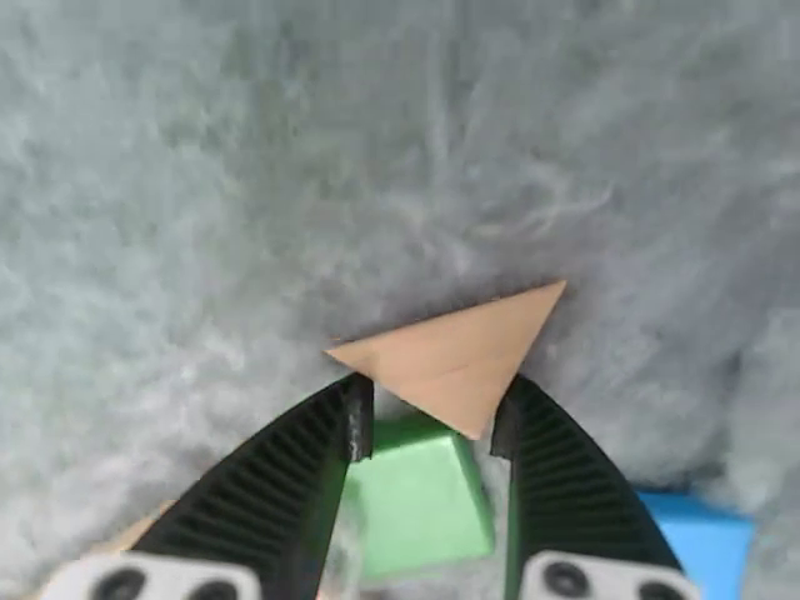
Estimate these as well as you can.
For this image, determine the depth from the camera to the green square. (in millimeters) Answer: 129
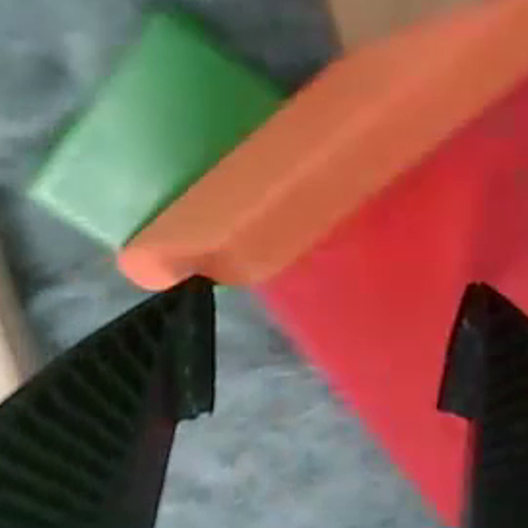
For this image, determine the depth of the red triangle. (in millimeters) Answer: 133
